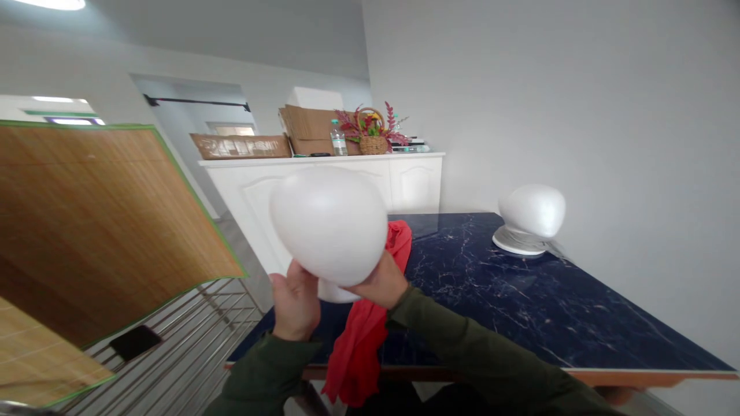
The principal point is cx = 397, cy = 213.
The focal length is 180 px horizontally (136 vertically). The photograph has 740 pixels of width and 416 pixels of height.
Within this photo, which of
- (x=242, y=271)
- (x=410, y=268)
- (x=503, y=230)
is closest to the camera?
(x=410, y=268)

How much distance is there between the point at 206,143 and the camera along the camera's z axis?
0.693m

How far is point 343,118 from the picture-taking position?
89.8cm

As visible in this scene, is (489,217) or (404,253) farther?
(489,217)

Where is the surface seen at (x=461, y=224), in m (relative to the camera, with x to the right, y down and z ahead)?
(0.301, 0.071, 0.862)

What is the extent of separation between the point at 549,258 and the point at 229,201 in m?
1.255

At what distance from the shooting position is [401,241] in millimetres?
686

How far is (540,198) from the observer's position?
505mm

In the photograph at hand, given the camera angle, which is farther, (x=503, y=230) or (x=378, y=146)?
(x=378, y=146)

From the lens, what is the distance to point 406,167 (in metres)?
1.092

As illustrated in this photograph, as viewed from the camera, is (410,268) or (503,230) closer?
(410,268)

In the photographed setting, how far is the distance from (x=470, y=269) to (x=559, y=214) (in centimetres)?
32.7

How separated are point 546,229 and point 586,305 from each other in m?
0.245

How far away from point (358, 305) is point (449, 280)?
248 mm

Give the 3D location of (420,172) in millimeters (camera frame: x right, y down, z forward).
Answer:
(149, -347, 1168)

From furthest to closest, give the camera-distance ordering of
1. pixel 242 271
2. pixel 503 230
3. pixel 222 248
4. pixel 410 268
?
1. pixel 242 271
2. pixel 222 248
3. pixel 503 230
4. pixel 410 268

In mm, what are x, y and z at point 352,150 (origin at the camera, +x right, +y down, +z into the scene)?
(-248, -458, 1002)

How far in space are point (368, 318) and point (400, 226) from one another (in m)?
0.479

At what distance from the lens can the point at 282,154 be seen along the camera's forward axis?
80.1cm

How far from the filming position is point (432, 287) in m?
0.470

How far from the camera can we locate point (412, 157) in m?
1.070

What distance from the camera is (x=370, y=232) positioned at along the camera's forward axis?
0.259 m

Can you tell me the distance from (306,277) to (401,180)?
0.975 metres
